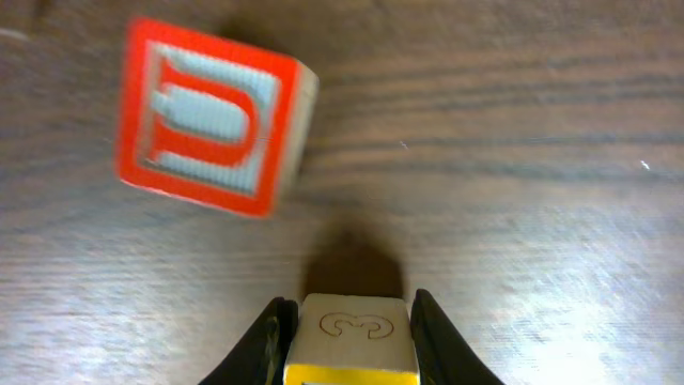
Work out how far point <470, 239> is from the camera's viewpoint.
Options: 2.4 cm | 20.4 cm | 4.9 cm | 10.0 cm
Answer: 10.0 cm
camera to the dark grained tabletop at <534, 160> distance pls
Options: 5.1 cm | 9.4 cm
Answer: 9.4 cm
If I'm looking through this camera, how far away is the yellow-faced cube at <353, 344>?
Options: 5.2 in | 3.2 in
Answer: 3.2 in
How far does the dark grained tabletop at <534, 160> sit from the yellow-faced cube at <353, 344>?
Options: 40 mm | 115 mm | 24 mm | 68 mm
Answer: 68 mm
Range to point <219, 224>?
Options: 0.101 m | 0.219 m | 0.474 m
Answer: 0.101 m
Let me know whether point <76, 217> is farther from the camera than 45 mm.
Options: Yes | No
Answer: Yes
